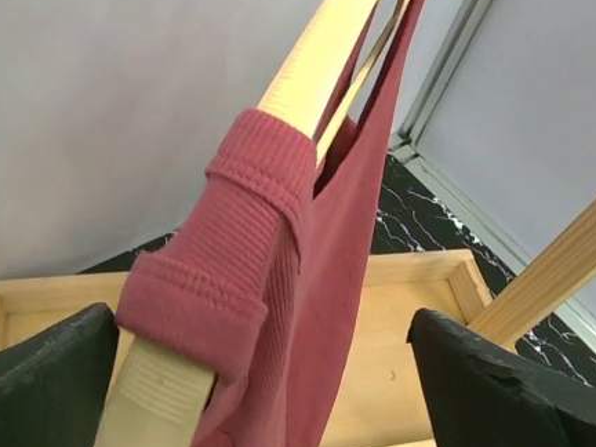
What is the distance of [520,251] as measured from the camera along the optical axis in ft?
2.638

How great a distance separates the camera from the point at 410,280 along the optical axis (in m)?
0.695

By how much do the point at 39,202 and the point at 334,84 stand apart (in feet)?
1.438

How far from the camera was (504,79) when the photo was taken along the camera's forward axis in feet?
2.499

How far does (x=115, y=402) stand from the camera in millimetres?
125

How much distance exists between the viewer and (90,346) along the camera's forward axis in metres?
0.124

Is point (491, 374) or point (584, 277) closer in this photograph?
point (491, 374)

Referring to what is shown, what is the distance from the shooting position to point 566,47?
0.681 metres

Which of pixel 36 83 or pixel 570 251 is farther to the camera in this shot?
pixel 570 251

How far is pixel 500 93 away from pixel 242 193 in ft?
2.408

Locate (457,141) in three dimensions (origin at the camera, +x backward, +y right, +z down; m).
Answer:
(-0.859, 0.249, -0.128)

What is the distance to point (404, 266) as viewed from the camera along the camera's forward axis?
2.206 feet

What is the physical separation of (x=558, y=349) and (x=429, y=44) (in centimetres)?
44.2

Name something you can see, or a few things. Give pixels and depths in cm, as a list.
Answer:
- strap (229, 258): 12.2 cm

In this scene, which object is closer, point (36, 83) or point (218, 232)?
point (218, 232)

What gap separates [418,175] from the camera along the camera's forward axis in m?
0.853

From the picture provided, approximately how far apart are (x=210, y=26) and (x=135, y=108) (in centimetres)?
9.9

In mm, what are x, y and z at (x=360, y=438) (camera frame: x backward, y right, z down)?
(-559, 66, 227)
